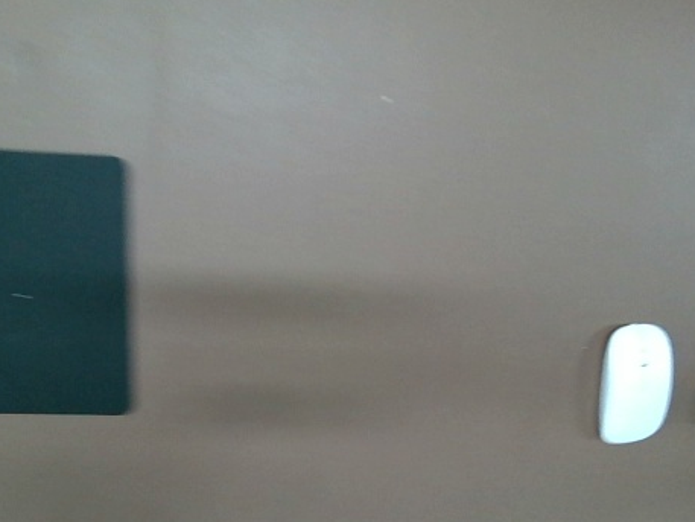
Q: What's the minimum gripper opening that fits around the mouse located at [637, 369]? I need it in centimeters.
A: 6.4 cm
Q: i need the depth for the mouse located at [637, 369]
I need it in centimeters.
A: 50.9 cm
